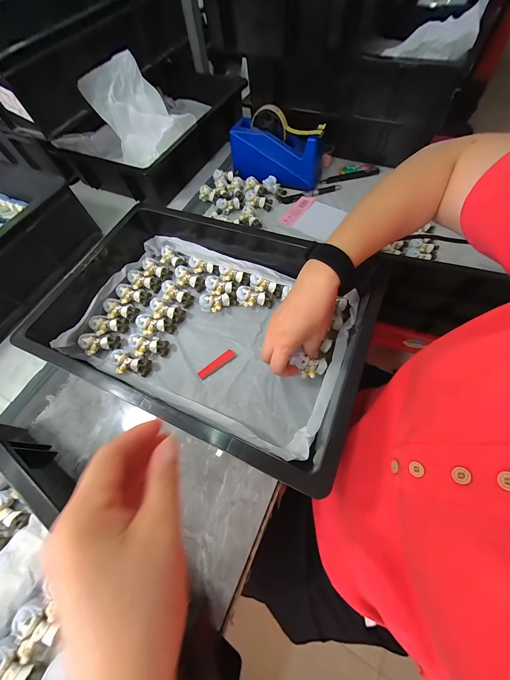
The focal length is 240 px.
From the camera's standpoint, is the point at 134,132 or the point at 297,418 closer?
the point at 297,418

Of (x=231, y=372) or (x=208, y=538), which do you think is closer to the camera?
(x=208, y=538)

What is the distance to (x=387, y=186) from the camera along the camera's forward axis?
0.252 meters

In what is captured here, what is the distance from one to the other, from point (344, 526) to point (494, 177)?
0.379 m

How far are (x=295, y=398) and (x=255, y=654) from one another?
2.282 feet

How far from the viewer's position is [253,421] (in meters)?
0.332

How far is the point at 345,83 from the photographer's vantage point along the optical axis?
0.469 meters

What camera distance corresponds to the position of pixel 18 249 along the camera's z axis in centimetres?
42.1

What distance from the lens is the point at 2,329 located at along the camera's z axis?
42.7 centimetres

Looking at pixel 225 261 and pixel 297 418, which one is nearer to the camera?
pixel 297 418

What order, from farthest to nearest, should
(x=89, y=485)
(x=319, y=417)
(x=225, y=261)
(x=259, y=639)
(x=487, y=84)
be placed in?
(x=487, y=84), (x=259, y=639), (x=225, y=261), (x=319, y=417), (x=89, y=485)

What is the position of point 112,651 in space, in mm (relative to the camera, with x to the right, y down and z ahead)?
(-58, 128, 99)

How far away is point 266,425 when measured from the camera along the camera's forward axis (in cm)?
32.9

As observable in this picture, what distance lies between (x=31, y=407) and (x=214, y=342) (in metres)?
0.296

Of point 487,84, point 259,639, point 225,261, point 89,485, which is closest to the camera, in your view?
point 89,485

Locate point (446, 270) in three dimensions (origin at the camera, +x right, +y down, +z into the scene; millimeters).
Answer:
(364, -132, 459)

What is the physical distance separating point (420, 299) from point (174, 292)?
52.4 cm

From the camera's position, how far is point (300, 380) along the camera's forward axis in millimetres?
354

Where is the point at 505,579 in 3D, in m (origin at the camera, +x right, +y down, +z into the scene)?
(0.136, 0.130, 0.132)

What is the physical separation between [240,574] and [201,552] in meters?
0.049

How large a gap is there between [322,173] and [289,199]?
0.315 feet

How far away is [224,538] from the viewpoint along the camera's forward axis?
28.1 cm

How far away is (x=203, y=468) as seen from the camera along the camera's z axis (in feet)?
1.036
